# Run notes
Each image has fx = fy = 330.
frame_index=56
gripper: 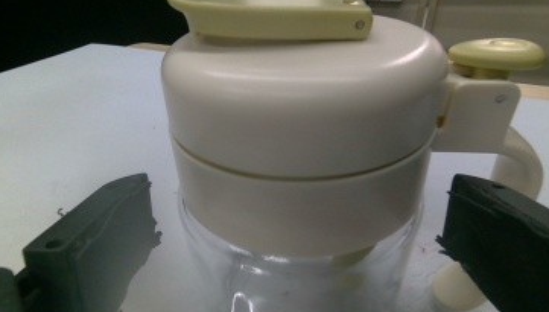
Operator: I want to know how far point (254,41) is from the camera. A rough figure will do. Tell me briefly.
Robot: 8cm, roughly.
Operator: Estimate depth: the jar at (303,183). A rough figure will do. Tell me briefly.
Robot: Its depth is about 7cm.
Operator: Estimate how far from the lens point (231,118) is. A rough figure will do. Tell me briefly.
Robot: About 7cm.
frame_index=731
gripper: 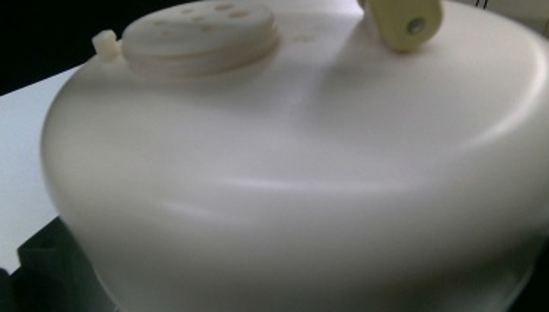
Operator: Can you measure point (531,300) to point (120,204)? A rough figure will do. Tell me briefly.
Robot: Just about 9cm.
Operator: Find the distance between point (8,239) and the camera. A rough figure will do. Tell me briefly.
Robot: Its depth is about 18cm.
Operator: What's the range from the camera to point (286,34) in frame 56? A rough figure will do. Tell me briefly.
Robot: Around 8cm.
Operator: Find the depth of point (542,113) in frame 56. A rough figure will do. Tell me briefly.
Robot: Estimated at 30cm.
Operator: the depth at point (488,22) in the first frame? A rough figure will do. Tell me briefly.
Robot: Looks like 123cm.
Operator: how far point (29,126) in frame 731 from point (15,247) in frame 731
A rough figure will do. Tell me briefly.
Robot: Around 15cm.
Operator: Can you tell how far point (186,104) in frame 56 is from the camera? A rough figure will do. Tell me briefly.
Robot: Roughly 7cm from the viewpoint.
